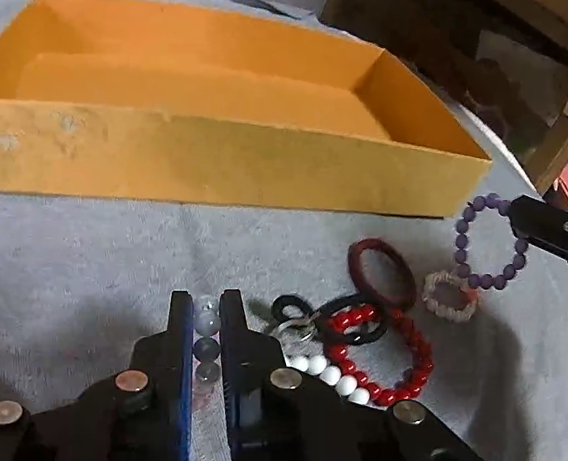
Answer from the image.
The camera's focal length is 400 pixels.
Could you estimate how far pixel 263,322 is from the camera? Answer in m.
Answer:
0.199 m.
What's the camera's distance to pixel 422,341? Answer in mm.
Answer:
218 mm.
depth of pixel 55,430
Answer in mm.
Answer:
58 mm.
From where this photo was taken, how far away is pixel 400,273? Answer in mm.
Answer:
259 mm.
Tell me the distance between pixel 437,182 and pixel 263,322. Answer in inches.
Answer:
6.8 in.
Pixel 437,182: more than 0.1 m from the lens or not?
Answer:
Yes.
